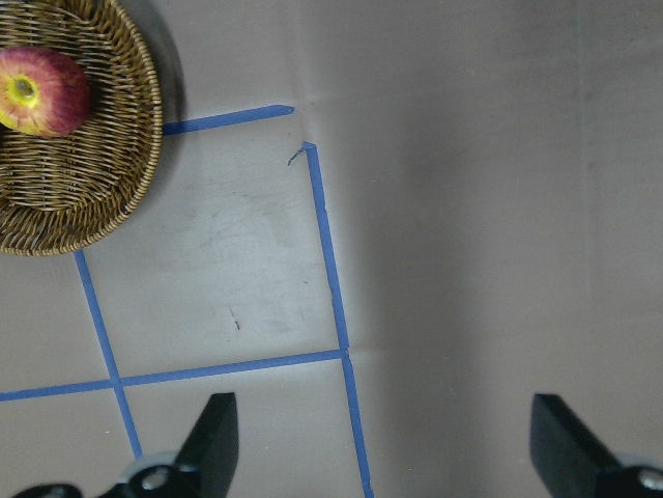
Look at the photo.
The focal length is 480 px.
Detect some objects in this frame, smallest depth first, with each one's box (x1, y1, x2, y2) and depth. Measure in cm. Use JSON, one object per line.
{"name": "red apple", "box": [0, 47, 90, 137], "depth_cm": 36.2}
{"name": "brown wicker basket", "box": [0, 0, 163, 255], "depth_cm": 44.2}

